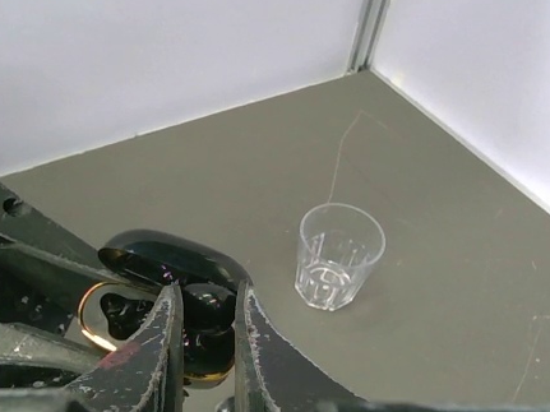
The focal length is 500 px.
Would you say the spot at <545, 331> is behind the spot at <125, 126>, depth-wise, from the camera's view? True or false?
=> false
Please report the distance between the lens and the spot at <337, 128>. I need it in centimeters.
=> around 76.8 cm
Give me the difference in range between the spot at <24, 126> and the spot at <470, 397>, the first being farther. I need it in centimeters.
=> around 15.8 cm
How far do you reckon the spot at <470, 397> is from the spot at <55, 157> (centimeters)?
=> around 56.4 cm
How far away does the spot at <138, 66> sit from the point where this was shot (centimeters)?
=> around 69.2 cm
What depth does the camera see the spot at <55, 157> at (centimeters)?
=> around 64.6 cm
